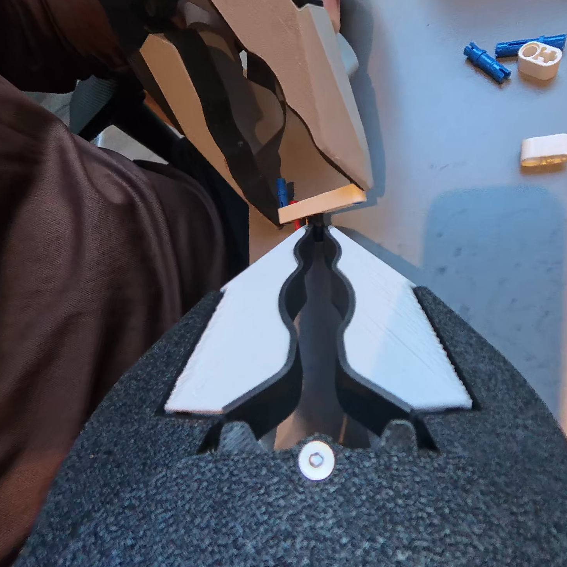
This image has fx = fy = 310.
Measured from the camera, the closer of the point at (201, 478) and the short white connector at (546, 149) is the point at (201, 478).
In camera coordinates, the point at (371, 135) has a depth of 14.9 cm.
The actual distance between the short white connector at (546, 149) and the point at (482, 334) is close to 7.0 cm.
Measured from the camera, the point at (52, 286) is 22.4 cm away.
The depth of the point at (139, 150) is 126.0 cm.
